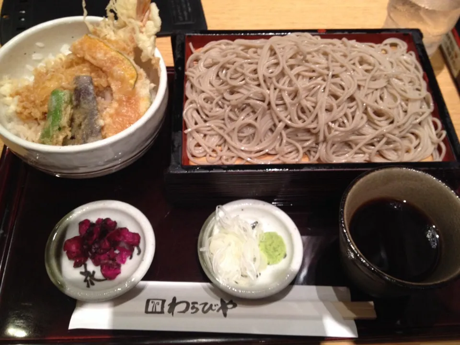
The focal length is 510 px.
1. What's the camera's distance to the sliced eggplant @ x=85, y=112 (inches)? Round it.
The camera is 14 in from the sliced eggplant @ x=85, y=112.
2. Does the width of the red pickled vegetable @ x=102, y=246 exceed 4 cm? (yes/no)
Yes
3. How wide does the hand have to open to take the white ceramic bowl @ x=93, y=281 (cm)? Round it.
Just about 8 cm.
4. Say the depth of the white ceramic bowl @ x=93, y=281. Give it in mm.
351 mm, roughly.
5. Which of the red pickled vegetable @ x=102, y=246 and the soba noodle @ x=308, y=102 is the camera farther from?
The soba noodle, I'd say.
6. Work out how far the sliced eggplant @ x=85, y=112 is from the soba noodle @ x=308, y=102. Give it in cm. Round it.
Just about 18 cm.
